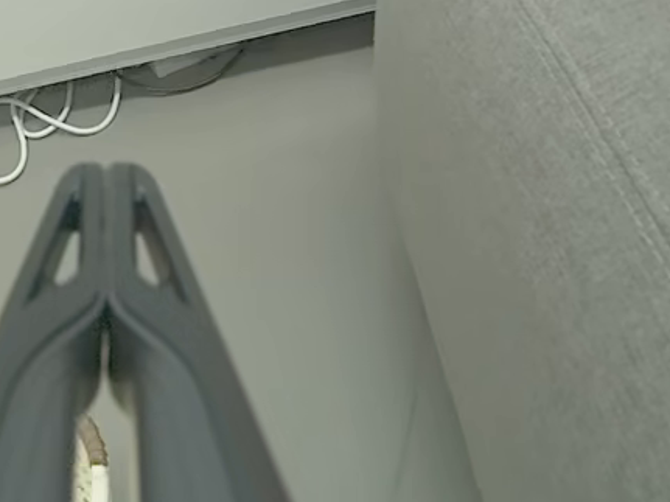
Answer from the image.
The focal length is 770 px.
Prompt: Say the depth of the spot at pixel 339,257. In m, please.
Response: Looks like 0.689 m.

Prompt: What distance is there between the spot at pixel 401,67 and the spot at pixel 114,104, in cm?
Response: My estimate is 48.5 cm.

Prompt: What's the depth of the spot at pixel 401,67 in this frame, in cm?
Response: About 45.3 cm from the camera.

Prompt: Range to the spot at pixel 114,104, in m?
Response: Close to 0.840 m.

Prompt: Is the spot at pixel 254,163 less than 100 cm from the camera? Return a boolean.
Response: True

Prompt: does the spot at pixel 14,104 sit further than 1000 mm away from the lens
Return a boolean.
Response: False

